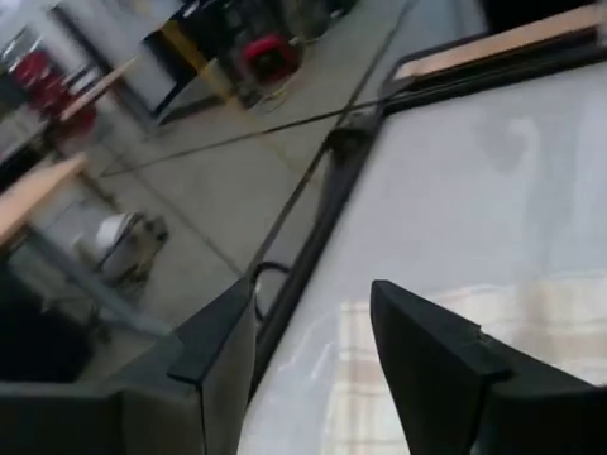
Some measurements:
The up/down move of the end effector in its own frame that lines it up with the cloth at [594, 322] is 10 centimetres down.
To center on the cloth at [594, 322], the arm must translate right.
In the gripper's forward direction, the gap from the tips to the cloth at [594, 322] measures 15 centimetres.
